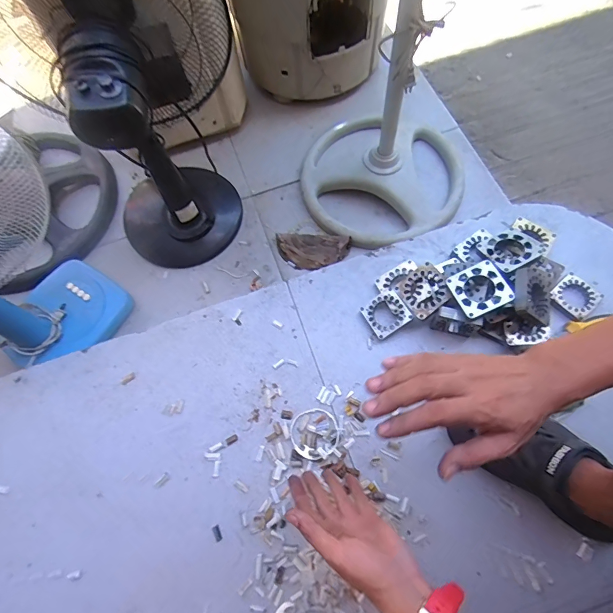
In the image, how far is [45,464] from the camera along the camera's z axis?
628mm

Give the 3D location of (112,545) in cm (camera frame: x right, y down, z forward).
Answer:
(-28.5, 35.2, 57.5)

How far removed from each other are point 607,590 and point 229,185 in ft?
3.52

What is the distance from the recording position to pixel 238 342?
0.68 meters

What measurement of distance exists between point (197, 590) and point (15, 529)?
298mm

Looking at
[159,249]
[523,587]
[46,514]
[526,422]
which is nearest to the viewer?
[526,422]

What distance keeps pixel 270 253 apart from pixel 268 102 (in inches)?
20.58

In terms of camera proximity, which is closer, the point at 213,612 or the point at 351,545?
the point at 351,545

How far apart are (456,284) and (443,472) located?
37.0cm

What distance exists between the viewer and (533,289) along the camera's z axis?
1.986 feet

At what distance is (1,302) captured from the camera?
0.76 m

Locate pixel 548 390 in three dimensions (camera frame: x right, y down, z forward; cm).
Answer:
(20.8, 7.2, 33.5)

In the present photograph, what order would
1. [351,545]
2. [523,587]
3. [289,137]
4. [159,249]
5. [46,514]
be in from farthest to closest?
[289,137]
[159,249]
[46,514]
[523,587]
[351,545]

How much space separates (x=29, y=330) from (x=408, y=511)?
2.638 ft

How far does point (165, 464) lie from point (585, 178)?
1.19 meters

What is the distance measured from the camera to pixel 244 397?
2.113 ft

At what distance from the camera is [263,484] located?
0.59 metres

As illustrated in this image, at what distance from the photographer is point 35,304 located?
2.882ft

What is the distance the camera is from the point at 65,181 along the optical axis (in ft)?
3.50

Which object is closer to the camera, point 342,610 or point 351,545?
point 351,545

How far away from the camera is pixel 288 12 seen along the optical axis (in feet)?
2.94

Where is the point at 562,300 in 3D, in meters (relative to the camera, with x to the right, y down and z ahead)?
(0.425, -0.010, 0.651)

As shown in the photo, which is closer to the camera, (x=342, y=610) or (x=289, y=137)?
(x=342, y=610)
